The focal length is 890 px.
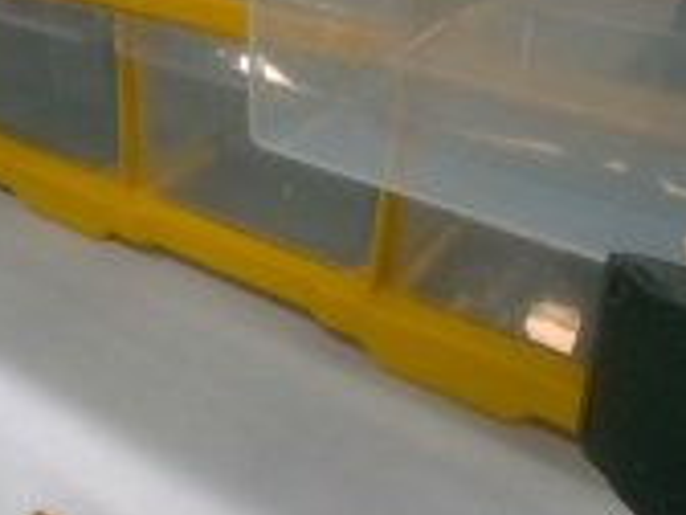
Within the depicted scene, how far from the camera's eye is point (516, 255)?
0.300 m

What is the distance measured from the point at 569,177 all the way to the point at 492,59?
26 millimetres

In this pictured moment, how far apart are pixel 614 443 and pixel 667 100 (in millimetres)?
77

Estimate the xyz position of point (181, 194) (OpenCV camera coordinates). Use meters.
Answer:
(-0.068, -0.027, 0.369)

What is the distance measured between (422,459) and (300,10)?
16.3cm

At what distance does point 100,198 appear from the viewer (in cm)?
37.4

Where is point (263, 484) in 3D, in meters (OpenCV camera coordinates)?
(-0.025, 0.070, 0.277)

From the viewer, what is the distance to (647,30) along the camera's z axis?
6.12 inches

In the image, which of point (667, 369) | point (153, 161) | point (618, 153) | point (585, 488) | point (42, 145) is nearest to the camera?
point (667, 369)

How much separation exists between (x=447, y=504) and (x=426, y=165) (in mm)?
132

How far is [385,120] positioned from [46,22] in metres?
0.217

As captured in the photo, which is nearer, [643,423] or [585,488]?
[643,423]

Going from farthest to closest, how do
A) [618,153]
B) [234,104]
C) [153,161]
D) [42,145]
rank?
[42,145] → [153,161] → [234,104] → [618,153]

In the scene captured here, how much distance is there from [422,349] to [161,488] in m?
0.102

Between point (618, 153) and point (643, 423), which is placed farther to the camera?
point (618, 153)

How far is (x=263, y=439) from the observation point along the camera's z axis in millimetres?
294

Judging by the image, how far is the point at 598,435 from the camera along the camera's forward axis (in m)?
0.106

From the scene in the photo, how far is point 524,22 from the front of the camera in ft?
0.539

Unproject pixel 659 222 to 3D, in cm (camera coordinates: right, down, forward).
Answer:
(5.4, -0.6, 17.1)

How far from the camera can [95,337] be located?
330 millimetres

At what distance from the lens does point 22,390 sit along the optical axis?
29.9cm

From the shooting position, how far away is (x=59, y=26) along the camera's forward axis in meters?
0.345

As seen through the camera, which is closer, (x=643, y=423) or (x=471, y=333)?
(x=643, y=423)
